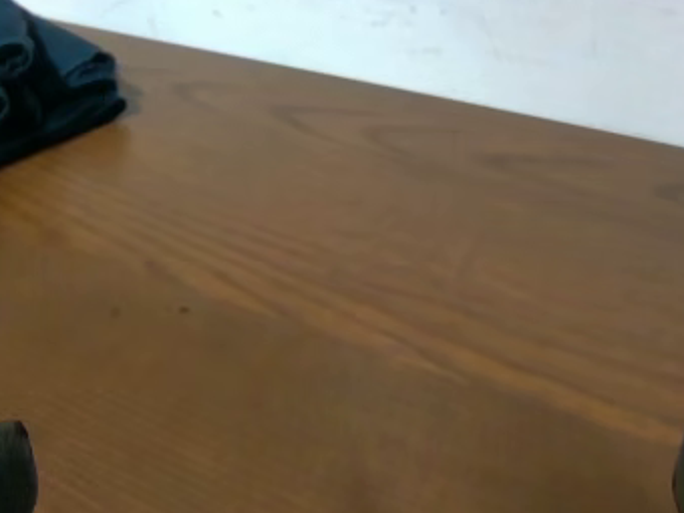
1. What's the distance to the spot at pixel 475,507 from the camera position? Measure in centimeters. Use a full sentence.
Seen from the camera, the spot at pixel 475,507 lies at a depth of 27.8 centimeters.
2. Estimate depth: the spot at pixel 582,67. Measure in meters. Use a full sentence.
The depth of the spot at pixel 582,67 is 0.551 meters.
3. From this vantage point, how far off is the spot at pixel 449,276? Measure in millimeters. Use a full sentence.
Relative to the camera, the spot at pixel 449,276 sits at a depth of 404 millimeters.
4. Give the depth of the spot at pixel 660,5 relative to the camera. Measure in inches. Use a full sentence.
In camera coordinates, the spot at pixel 660,5 has a depth of 19.7 inches.
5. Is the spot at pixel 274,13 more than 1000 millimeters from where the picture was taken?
no
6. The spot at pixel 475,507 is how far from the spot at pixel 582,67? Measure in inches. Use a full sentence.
The segment joining the spot at pixel 582,67 and the spot at pixel 475,507 has a length of 16.2 inches.
